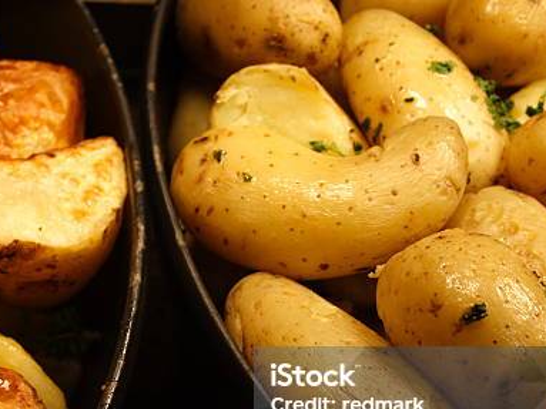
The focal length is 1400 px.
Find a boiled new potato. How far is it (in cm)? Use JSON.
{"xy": [318, 197], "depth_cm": 35.5}
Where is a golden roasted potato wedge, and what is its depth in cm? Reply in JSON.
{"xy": [26, 217], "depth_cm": 35.6}
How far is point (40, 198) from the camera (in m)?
0.360
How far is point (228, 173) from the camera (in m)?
0.361
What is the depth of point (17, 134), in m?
0.385
